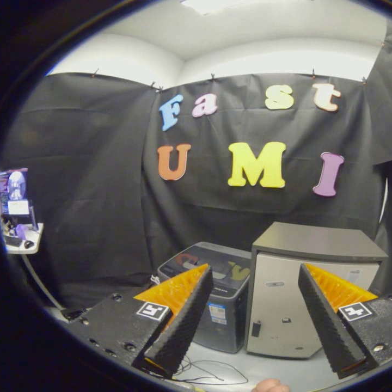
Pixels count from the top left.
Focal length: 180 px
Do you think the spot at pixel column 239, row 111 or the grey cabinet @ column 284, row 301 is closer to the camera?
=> The grey cabinet @ column 284, row 301 is closer.
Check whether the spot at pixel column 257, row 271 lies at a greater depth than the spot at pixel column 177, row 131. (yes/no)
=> no
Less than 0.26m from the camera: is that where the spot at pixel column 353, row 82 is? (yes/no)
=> no
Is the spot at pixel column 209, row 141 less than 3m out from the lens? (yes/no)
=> yes
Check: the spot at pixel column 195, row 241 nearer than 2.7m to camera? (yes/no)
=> yes
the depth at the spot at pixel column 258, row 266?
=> Approximately 0.429m.
